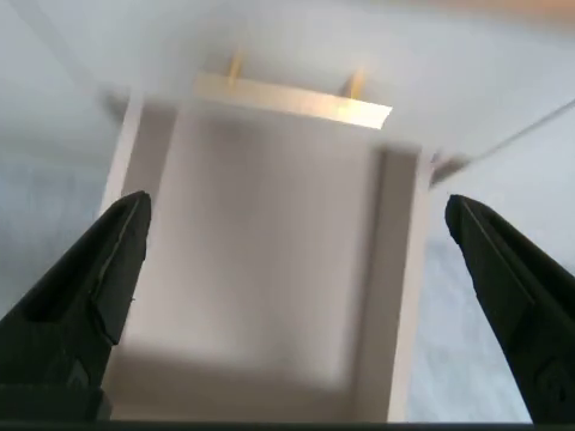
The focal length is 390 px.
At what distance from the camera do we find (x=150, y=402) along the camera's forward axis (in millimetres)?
506

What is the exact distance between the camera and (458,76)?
0.260m

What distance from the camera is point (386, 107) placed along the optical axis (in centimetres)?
31.5

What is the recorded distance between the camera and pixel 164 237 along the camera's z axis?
0.550 metres

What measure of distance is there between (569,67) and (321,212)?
36.4 centimetres

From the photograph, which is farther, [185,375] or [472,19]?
[185,375]

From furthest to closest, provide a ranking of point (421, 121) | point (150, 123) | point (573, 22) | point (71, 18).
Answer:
point (150, 123) → point (421, 121) → point (71, 18) → point (573, 22)

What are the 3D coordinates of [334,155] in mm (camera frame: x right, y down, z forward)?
(68, -88, 574)

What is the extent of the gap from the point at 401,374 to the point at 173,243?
338mm

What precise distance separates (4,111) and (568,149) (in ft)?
1.950

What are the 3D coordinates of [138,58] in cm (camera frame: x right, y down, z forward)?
(-11.4, -12.0, 29.3)

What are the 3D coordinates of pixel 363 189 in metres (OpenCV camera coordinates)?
(0.109, -0.037, 0.573)

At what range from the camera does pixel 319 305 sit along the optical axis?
0.545 m

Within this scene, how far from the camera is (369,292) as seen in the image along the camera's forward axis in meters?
0.540

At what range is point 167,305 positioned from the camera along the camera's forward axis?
53.3cm

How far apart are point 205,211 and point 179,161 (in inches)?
3.22

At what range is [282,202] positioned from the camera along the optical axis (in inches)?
22.41

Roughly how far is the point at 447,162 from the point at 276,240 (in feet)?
0.820

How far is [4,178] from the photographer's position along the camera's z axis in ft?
2.930

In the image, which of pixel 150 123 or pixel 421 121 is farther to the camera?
pixel 150 123

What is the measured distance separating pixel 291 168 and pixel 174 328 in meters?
0.278

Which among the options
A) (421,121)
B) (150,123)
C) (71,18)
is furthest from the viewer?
(150,123)

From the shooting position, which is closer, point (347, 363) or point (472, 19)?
point (472, 19)
